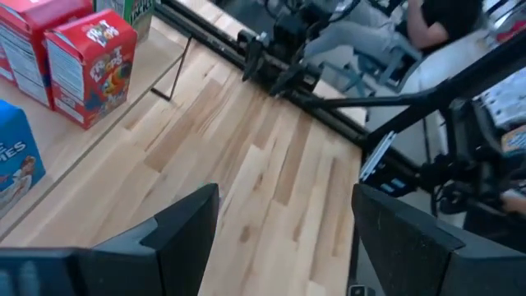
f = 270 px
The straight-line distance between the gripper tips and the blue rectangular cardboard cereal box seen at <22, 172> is 263mm.
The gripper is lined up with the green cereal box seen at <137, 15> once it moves 186mm to the left and 106mm up.
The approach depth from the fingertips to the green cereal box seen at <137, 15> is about 307mm.
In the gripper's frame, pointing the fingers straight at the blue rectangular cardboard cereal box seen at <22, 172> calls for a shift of 230mm to the left and 45mm down.
